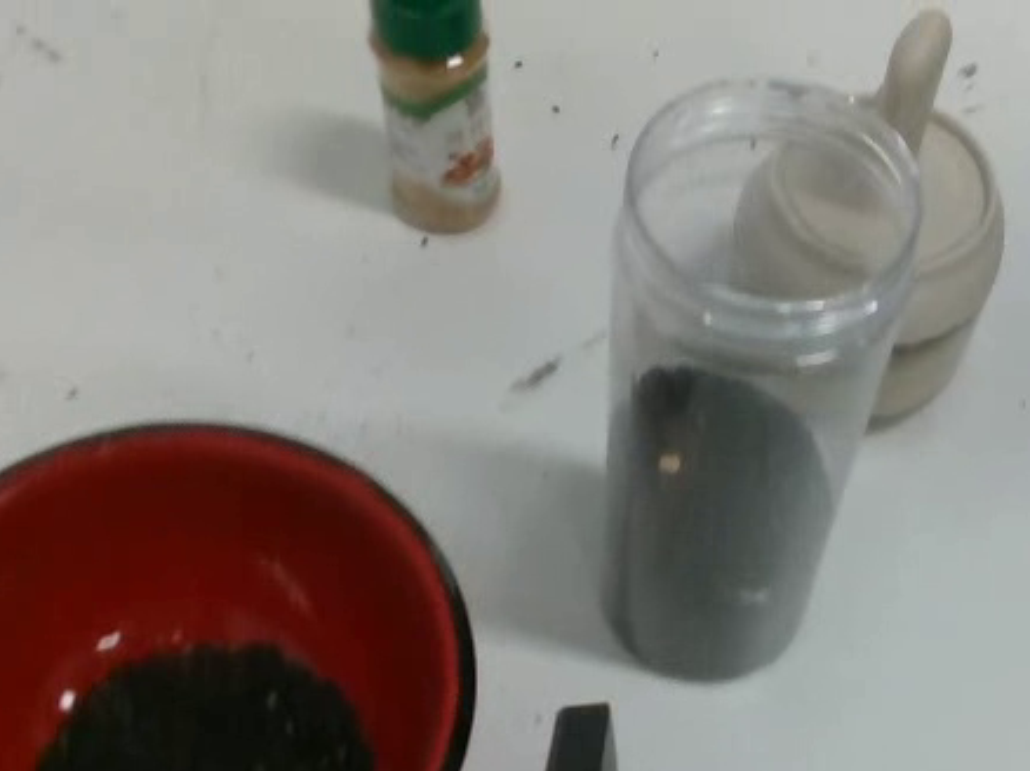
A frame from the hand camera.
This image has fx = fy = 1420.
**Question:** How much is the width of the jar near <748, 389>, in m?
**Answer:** 0.062m

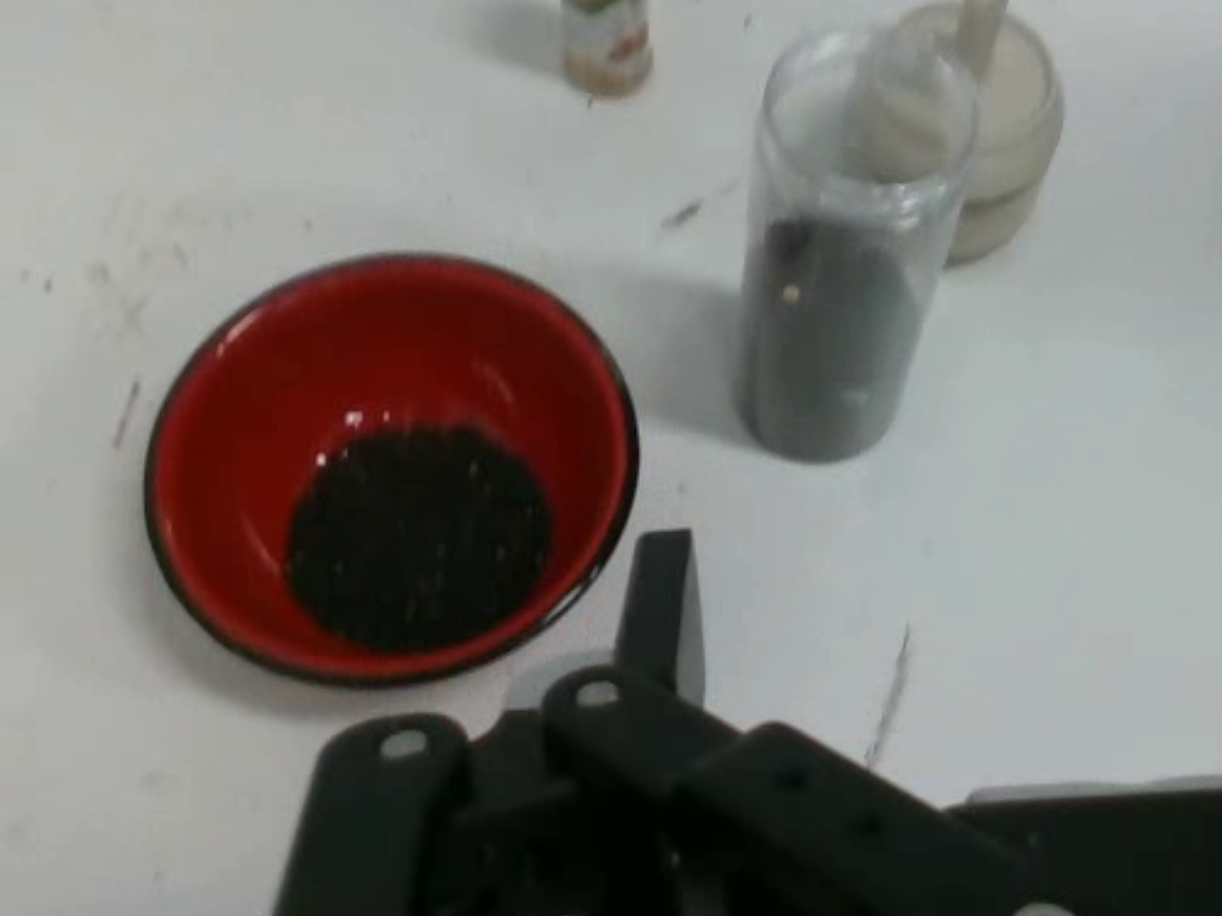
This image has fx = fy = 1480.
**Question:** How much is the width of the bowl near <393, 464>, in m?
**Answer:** 0.152m

